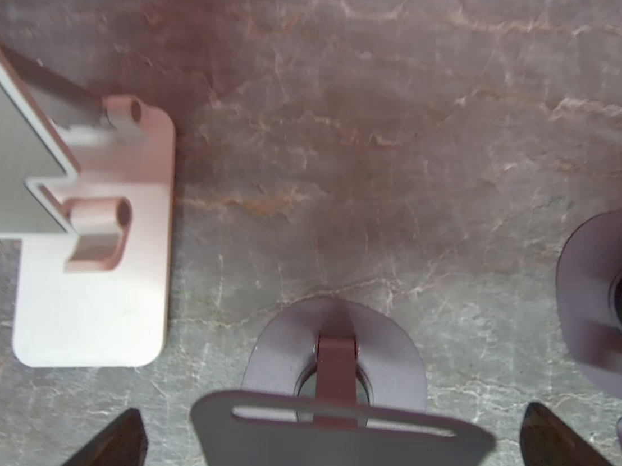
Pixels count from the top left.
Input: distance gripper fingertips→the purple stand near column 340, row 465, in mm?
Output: 15 millimeters in a straight line.
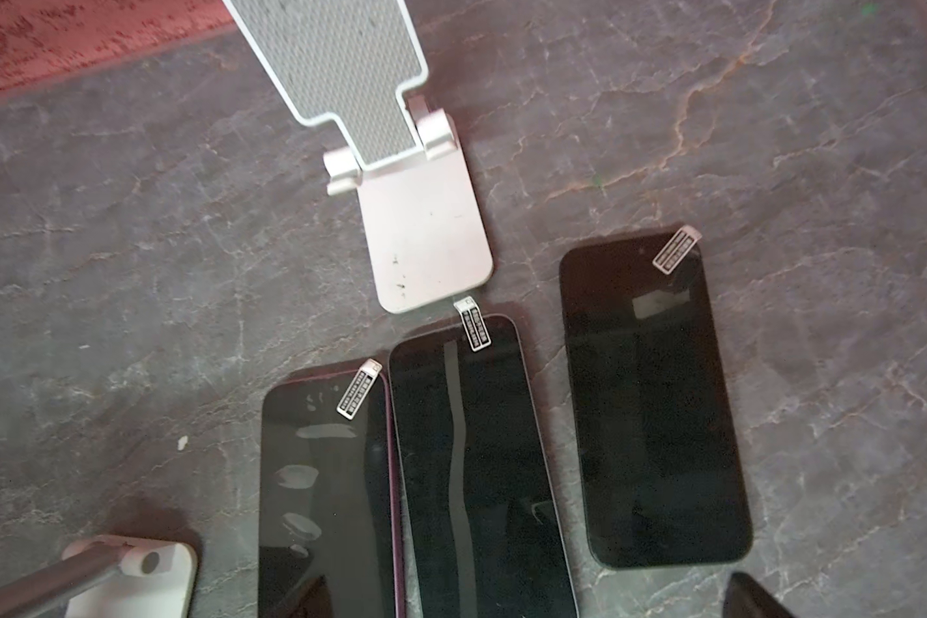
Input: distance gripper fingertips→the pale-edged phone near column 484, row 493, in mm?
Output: 116 millimeters in a straight line.
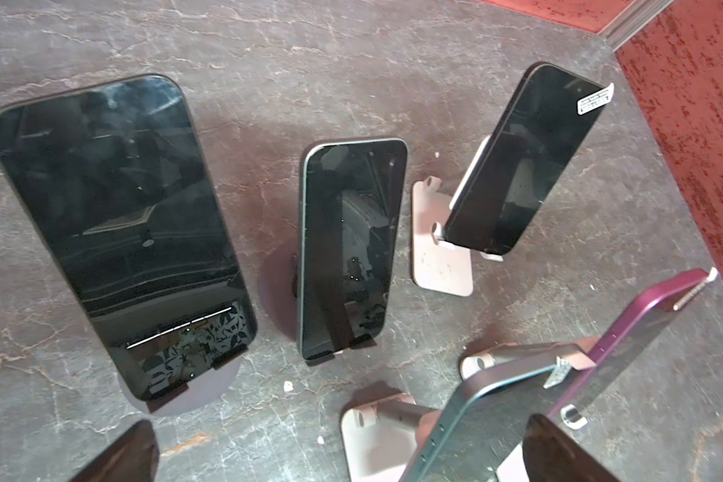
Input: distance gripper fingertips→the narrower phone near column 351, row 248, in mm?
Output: 146 millimeters in a straight line.
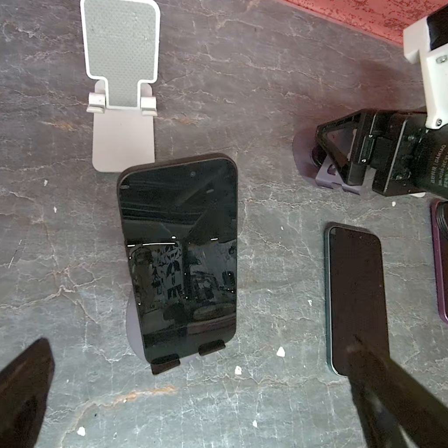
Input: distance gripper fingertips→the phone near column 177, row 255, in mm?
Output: 92 millimeters in a straight line.
